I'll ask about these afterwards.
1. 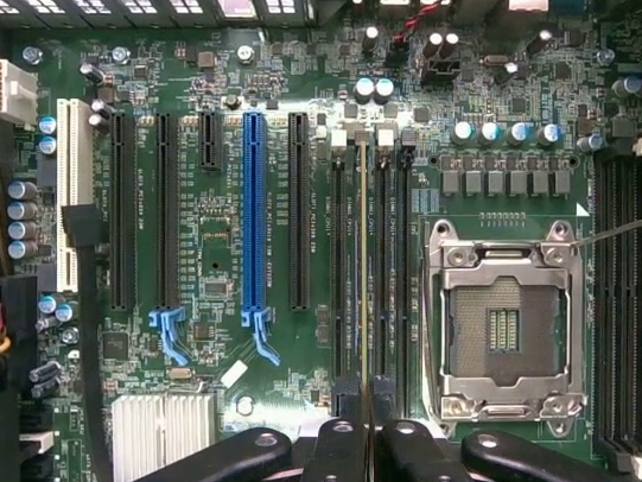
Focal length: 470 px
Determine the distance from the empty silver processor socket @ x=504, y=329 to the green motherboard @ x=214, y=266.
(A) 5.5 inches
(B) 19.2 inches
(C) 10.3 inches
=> A
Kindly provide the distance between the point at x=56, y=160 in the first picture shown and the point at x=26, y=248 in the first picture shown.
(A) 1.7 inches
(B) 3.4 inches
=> A
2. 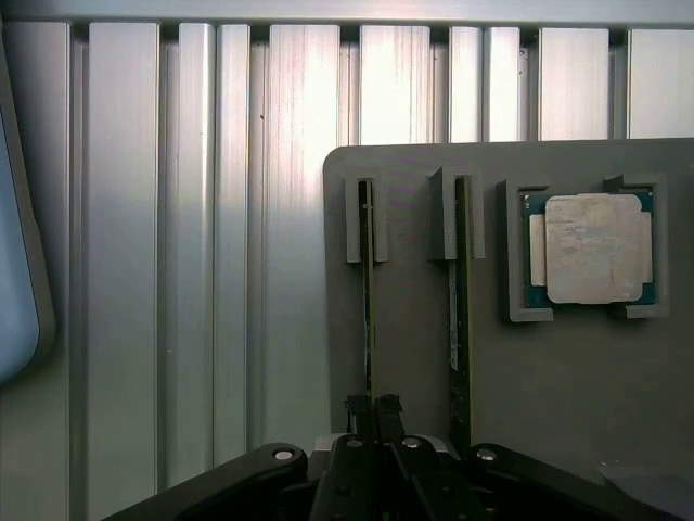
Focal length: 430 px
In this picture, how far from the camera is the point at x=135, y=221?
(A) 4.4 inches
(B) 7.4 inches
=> B
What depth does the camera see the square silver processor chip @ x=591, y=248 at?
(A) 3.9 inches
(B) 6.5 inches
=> B
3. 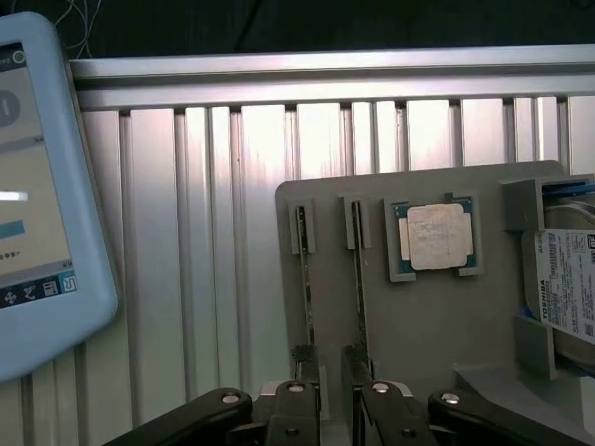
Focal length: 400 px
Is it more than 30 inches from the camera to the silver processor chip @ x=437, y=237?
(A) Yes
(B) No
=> B
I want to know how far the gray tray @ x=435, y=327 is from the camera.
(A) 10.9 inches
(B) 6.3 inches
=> A
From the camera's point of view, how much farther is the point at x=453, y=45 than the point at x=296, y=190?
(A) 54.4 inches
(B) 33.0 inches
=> B
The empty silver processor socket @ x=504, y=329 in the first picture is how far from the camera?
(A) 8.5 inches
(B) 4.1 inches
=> A
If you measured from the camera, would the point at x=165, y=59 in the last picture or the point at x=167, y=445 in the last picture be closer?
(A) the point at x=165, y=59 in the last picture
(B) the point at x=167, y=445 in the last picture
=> B
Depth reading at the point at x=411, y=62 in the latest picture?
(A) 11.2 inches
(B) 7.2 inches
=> A
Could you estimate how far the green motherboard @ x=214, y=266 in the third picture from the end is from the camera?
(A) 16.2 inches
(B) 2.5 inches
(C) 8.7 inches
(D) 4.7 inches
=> C
